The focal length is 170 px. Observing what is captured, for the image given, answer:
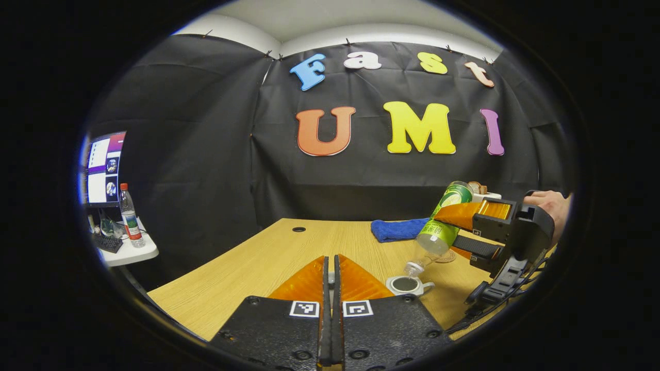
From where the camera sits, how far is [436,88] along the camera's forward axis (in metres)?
0.590

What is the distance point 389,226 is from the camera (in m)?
0.584

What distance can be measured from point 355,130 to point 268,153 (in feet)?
1.579

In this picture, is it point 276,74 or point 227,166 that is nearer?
point 227,166

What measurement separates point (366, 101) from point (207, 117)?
82.7 centimetres

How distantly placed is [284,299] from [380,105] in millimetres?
883

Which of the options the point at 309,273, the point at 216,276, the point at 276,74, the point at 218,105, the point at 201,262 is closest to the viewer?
the point at 309,273

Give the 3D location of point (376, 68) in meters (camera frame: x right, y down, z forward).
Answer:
(0.274, -0.808, 0.692)

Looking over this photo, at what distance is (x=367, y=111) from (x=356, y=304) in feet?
2.817

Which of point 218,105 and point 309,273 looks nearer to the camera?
point 309,273

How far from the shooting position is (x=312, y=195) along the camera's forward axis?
0.803 meters

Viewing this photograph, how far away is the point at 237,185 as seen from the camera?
77.5cm

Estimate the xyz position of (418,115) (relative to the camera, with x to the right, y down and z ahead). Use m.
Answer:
(0.432, -0.408, 0.644)

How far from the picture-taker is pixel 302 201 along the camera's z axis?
2.697ft

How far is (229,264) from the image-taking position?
0.318 metres

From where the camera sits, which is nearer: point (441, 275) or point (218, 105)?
point (441, 275)

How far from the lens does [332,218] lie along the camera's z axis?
2.611 ft

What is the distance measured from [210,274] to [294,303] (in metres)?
0.351

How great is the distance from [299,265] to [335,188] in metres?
0.467

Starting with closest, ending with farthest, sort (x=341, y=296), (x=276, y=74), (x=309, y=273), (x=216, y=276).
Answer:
(x=341, y=296) → (x=309, y=273) → (x=216, y=276) → (x=276, y=74)

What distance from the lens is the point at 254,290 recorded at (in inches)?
9.39

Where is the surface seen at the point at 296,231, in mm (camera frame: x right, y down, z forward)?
(-131, 191, 626)

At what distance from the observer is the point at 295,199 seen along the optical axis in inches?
32.92
